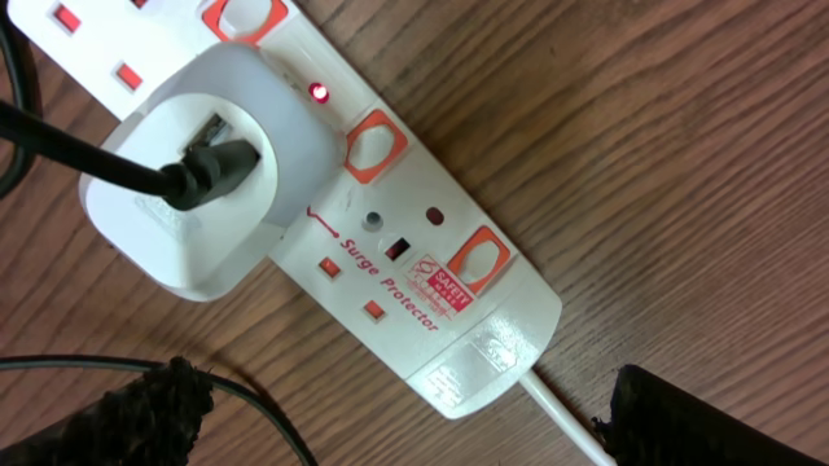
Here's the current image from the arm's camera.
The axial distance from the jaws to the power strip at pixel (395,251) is 6 centimetres.
